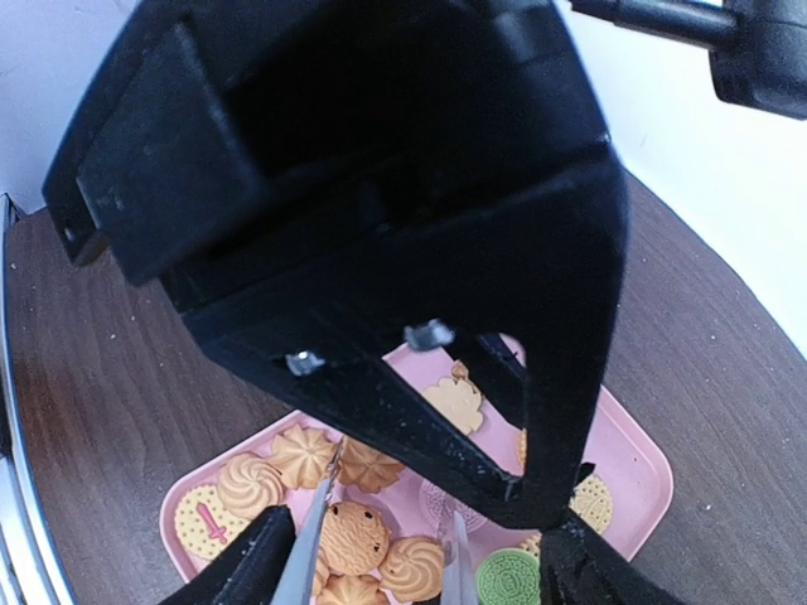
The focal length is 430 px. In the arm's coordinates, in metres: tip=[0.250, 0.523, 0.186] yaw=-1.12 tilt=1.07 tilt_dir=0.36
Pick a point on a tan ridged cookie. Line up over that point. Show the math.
Tan ridged cookie: at (354, 542)
Where the gripper would land: (376, 555)
Offset right in the picture ≈ -0.013 m
Offset up in the picture ≈ 0.007 m
Picture right, in the arm's axes = (cos(yaw), sin(yaw)) = (cos(-1.12), sin(-1.12)) = (0.436, -0.900)
Picture up, in the arm's axes = (-sin(yaw), cos(yaw)) = (0.900, 0.436)
Move = offset right × picture right + offset up × picture up = -0.013 × (0.436, -0.900) + 0.007 × (0.900, 0.436) = (0.001, 0.015) m
Target = tip + move = (0.250, 0.523) + (0.001, 0.015) = (0.251, 0.538) m
Length of the move = √(0.001² + 0.015²) = 0.015 m
Lined up already (within 0.02 m)? 0.015 < 0.02, so yes
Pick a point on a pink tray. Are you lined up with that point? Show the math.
Pink tray: at (632, 465)
Where the gripper would land: (376, 555)
Offset right in the picture ≈ 0.189 m
Offset up in the picture ≈ 0.053 m
Picture right, in the arm's axes = (cos(yaw), sin(yaw)) = (cos(-1.12), sin(-1.12)) = (0.436, -0.900)
Picture up, in the arm's axes = (-sin(yaw), cos(yaw)) = (0.900, 0.436)
Move = offset right × picture right + offset up × picture up = 0.189 × (0.436, -0.900) + 0.053 × (0.900, 0.436) = (0.130, -0.147) m
Target = tip + move = (0.250, 0.523) + (0.130, -0.147) = (0.380, 0.376) m
Length of the move = √(0.130² + (-0.147)²) = 0.196 m
Lined up (within 0.02 m)? 0.196 ≥ 0.02, so no
